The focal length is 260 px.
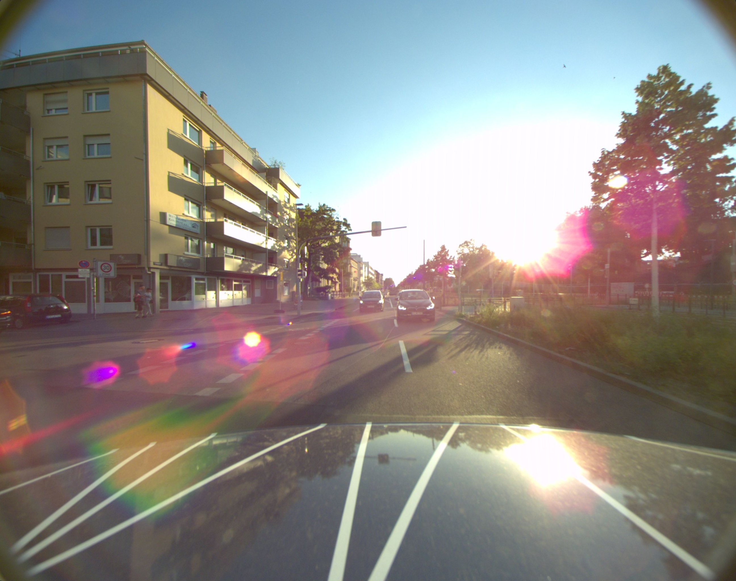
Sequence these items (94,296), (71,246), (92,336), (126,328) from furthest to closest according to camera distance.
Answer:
(71,246) → (94,296) → (126,328) → (92,336)

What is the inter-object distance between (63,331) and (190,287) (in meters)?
9.16

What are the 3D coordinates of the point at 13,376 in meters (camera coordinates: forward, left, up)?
(5.42, 7.46, -1.75)

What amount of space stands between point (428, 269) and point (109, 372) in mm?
34271

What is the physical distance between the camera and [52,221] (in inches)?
630

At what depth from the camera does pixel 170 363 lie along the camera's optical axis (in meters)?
6.16

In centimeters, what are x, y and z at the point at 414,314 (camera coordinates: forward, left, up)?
(1239, -215, -100)

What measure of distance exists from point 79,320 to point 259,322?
9.91m

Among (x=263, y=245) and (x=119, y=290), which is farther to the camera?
(x=263, y=245)

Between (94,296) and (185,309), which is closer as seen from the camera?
(94,296)

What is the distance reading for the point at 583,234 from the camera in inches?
2280

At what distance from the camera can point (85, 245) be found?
51.9ft

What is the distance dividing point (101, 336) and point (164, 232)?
27.7 ft

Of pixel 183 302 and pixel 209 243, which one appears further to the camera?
pixel 209 243

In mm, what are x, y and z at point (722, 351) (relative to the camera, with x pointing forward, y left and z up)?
(4305, -5882, -973)

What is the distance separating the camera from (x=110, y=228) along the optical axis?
1579cm

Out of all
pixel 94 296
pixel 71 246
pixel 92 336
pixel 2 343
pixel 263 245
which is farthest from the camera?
pixel 263 245

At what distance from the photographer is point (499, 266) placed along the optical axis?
44945mm

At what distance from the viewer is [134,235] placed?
610 inches

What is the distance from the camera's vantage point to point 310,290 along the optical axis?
4494 centimetres

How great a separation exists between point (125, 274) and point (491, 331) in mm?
21663

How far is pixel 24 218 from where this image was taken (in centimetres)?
1579

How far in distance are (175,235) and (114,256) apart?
11.0 ft
